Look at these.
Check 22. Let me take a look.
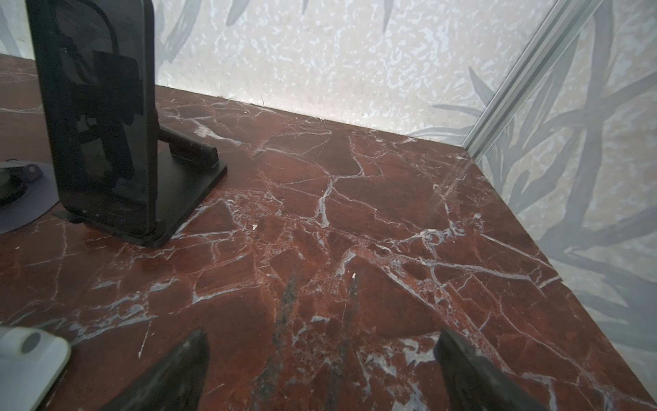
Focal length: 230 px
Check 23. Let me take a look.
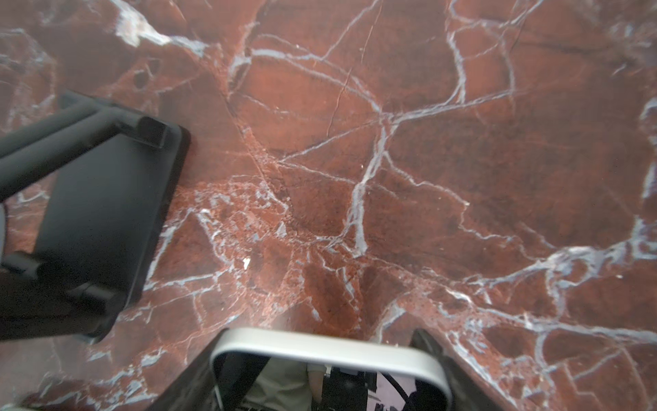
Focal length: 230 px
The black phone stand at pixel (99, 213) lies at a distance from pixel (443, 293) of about 21.6 cm.
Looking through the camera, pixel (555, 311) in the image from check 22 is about 22.8 cm away.
